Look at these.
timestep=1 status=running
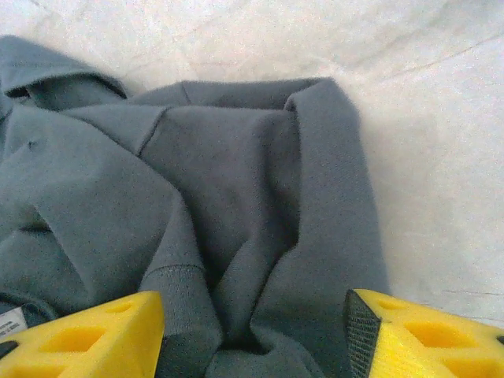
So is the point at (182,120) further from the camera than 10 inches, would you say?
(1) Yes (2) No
2
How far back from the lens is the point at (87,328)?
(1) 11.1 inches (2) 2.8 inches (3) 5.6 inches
2
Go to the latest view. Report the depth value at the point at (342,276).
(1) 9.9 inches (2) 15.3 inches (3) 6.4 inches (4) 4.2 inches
4
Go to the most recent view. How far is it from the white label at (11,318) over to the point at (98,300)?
1.3 inches
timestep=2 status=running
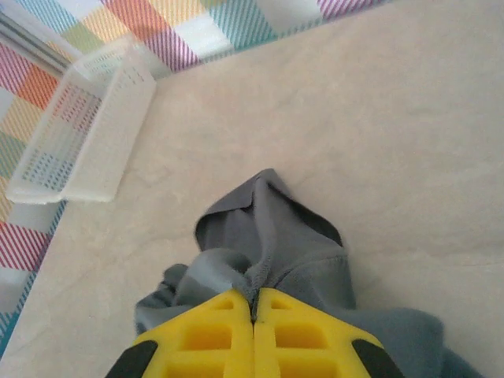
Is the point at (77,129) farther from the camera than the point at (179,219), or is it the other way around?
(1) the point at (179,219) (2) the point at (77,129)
2
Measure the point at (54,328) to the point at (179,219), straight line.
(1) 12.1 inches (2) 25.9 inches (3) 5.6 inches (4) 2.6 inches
1
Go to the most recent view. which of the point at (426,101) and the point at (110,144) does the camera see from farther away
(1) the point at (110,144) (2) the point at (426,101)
1
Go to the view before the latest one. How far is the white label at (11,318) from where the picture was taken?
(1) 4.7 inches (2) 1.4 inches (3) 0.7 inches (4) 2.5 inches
1
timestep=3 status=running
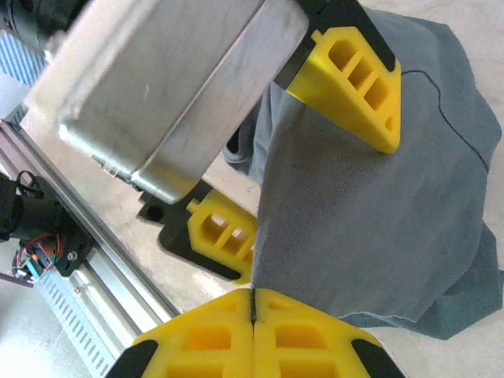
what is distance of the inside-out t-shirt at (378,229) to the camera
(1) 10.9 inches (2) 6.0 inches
2
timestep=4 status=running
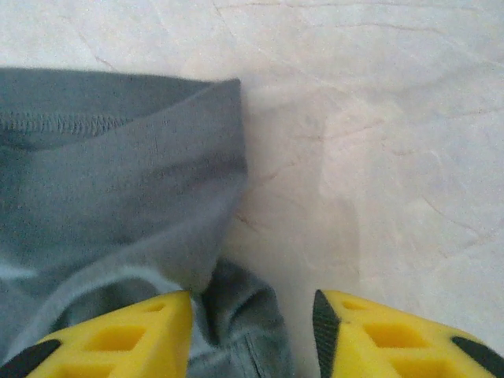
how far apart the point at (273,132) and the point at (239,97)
0.6 inches
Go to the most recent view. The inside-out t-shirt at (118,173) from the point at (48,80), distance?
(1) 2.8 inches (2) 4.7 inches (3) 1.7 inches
3
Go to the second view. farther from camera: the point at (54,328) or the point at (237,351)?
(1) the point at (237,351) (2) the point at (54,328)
2
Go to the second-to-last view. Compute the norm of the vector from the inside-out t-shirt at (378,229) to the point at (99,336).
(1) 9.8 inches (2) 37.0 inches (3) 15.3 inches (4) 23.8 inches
3
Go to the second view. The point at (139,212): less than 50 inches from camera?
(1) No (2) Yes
2
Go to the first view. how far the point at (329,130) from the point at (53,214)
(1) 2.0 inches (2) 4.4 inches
2
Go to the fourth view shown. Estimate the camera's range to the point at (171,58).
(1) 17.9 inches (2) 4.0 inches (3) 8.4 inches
2
